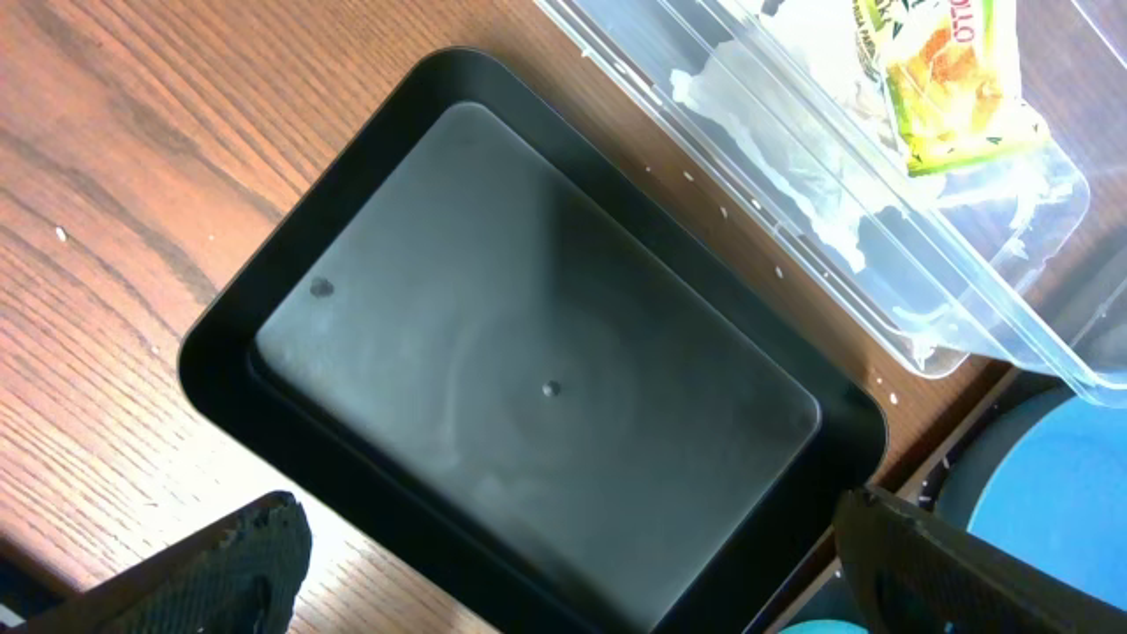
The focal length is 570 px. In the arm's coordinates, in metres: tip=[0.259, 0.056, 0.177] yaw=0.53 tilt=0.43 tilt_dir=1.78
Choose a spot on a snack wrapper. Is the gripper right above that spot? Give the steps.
Snack wrapper: at (937, 44)
Where the gripper would land: (511, 367)
Gap right in the image ≈ 0.177 m
Gap up in the image ≈ 0.143 m
Image right, in the arm's axes = (cos(yaw), sin(yaw)) = (cos(0.53), sin(0.53)) = (0.863, 0.506)
Image up, in the arm's axes = (-sin(yaw), cos(yaw)) = (-0.506, 0.863)
Move = gap right × image right + gap up × image up = 0.177 × (0.863, 0.506) + 0.143 × (-0.506, 0.863) = (0.080, 0.213) m
New position = tip + move = (0.259, 0.056) + (0.080, 0.213) = (0.339, 0.269) m
Length of the move = √(0.080² + 0.213²) = 0.228 m
Lined up (within 0.02 m)? 0.228 ≥ 0.02, so no
